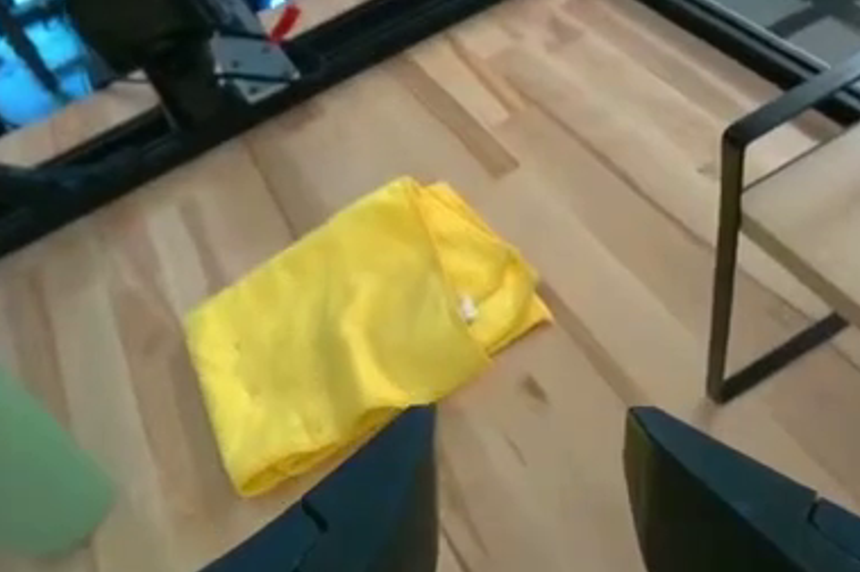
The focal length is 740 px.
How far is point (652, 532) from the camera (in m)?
0.097
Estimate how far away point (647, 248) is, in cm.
47.0
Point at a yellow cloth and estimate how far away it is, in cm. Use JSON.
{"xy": [364, 323], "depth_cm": 46.3}
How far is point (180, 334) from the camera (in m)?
0.515
